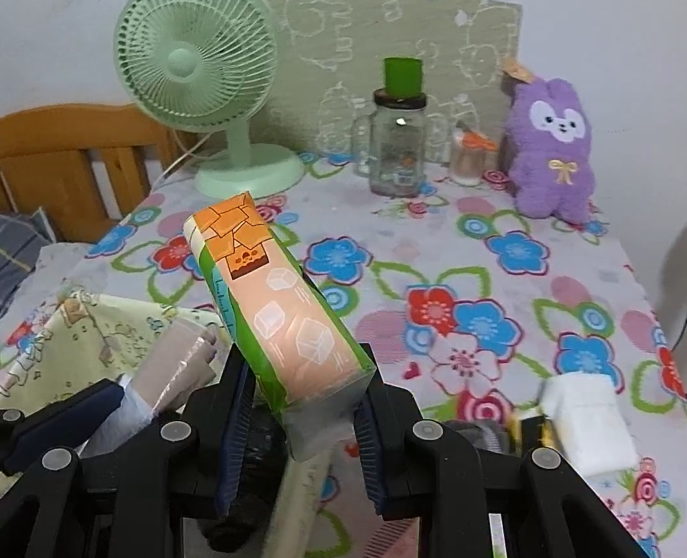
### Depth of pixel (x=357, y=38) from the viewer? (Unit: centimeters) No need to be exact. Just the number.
52

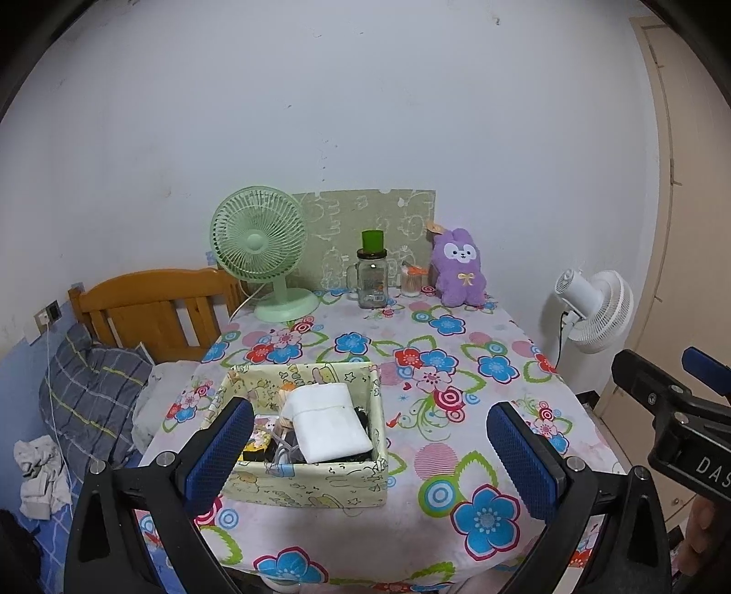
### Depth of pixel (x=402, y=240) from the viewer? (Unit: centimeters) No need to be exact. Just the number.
76

